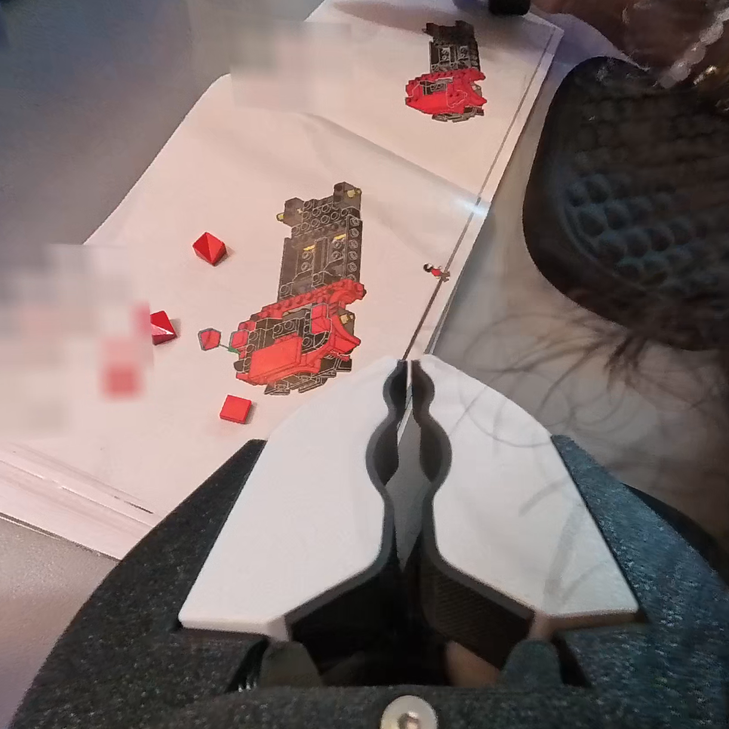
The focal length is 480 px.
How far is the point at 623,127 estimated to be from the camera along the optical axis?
0.251m

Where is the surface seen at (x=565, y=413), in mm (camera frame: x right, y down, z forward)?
(83, 21, 188)

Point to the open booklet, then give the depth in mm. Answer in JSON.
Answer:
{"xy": [271, 142], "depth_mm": 219}

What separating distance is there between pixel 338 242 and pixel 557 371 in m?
0.106

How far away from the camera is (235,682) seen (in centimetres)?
5.7

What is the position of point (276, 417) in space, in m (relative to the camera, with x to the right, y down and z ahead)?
(-0.029, 0.019, 0.166)

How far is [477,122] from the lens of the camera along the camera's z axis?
0.257 metres

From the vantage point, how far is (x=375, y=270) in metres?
0.196

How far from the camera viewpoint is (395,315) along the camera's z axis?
0.624ft

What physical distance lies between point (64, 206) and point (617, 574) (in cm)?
21.2

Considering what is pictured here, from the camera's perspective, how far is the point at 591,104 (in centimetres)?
25.5

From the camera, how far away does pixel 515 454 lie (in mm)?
88

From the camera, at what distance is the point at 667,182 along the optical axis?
0.777 ft
